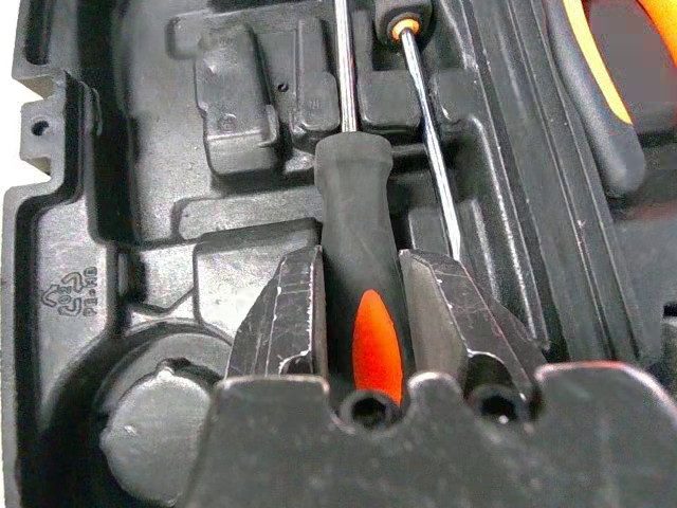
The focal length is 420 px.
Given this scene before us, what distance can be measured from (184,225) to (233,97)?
3.9cm

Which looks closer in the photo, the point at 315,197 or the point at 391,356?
the point at 391,356

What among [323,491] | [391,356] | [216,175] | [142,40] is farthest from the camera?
[142,40]

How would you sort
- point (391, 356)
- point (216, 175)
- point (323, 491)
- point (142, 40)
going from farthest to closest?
1. point (142, 40)
2. point (216, 175)
3. point (391, 356)
4. point (323, 491)

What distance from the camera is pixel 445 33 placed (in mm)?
125

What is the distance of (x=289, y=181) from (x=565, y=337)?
0.082 metres

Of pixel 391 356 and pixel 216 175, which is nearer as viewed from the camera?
pixel 391 356

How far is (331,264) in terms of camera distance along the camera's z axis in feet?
0.333

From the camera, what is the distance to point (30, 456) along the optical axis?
0.299 feet

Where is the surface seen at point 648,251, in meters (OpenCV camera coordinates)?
(0.077, 0.000, 0.101)

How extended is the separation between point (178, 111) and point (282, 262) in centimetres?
7.1

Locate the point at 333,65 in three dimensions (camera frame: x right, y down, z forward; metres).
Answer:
(0.000, -0.055, 0.123)

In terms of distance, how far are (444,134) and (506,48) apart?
29 millimetres

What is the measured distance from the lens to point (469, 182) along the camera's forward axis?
117mm

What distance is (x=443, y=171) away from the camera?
0.113 m

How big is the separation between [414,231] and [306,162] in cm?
3.7

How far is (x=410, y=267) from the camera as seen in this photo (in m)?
0.100

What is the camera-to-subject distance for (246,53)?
12.1cm

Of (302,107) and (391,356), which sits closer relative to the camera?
(391,356)

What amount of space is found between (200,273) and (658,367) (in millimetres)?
111

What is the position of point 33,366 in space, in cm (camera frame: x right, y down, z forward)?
(-7.2, 2.7, 9.8)

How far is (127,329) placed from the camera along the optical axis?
10.4 centimetres

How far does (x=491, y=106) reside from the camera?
0.114 metres
